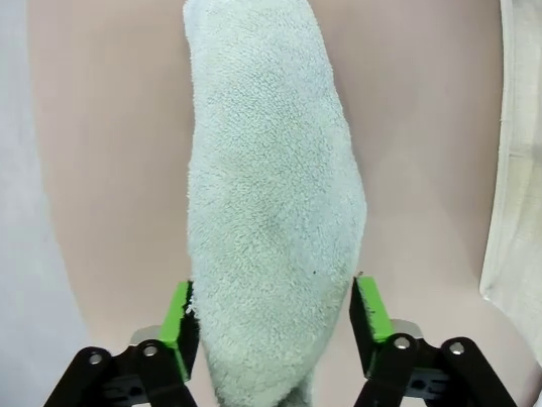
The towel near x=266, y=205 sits 13.9 centimetres from the camera.
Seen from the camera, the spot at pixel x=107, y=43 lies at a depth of 24.2 centimetres.
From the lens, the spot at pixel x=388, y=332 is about 10.9 centimetres away.
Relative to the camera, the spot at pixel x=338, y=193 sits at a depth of 15.3 centimetres.
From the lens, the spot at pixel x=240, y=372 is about 11.6 centimetres away.
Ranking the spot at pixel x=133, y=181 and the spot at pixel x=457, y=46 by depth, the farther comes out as the spot at pixel x=133, y=181.
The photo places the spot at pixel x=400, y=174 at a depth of 25.9 centimetres.
